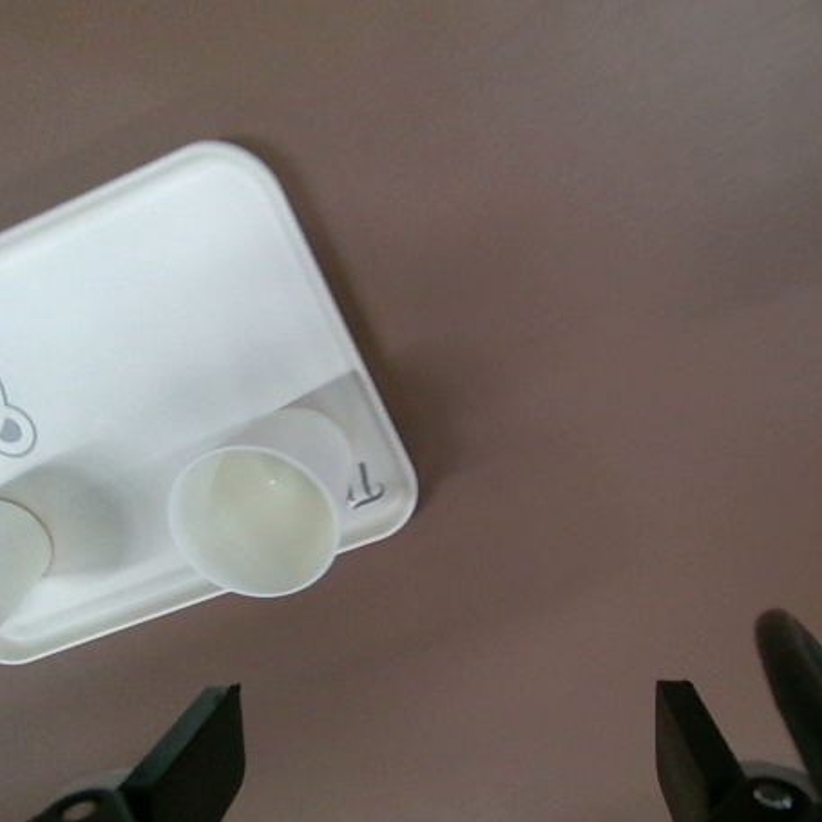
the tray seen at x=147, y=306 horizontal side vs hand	left
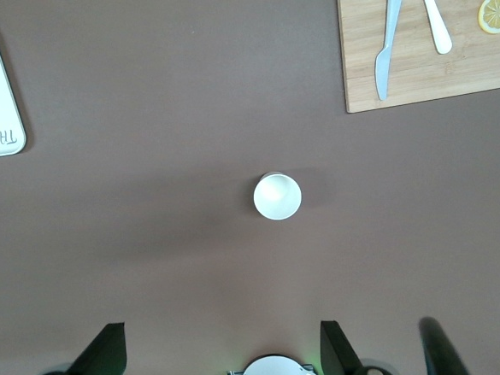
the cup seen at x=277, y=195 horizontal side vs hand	right
